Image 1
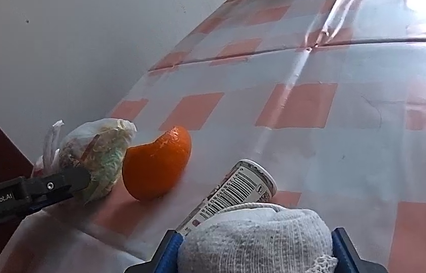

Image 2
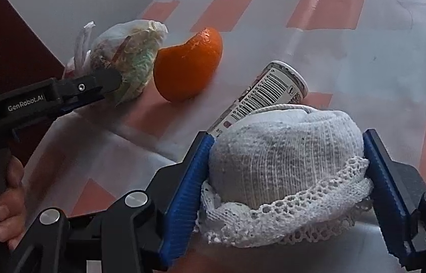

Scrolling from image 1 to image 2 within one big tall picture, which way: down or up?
Down.
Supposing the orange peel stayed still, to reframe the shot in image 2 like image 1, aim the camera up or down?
Up.
